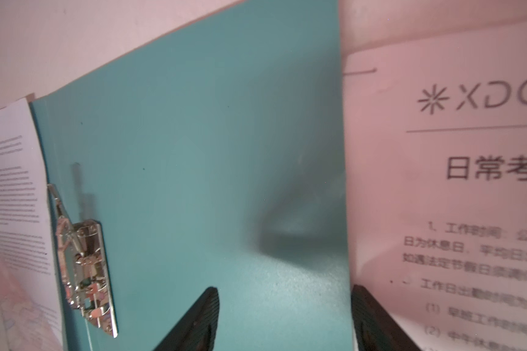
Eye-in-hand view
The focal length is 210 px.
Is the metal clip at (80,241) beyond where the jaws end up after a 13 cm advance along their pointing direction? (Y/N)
N

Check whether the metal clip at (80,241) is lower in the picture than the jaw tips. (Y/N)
N

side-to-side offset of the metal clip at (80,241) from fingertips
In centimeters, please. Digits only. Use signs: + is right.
-16.2

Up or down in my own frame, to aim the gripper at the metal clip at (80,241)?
down

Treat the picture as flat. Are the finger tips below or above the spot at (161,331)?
above

